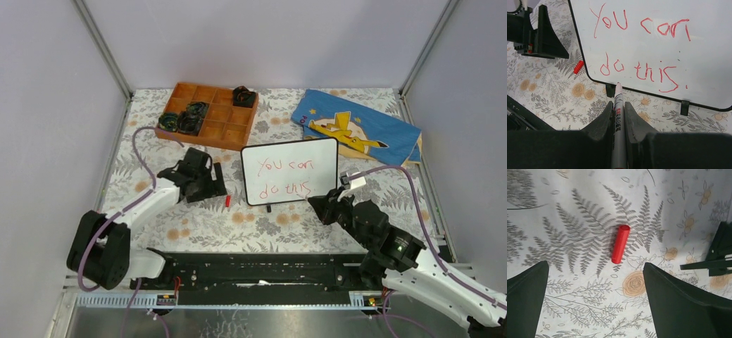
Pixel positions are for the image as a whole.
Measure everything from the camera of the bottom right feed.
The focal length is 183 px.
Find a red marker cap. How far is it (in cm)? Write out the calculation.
Location: (620, 244)
Opposite edges: (615, 264), (625, 224)
Size in pixels = √((625 − 615)² + (264 − 224)²) = 41 px
True size ≈ 4.3 cm
Distance from the camera = focal length × true size / size in pixels = 183 × 4.3 / 41 = 19.2 cm
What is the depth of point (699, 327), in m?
0.07
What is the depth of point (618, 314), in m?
0.24
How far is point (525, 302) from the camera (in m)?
0.10
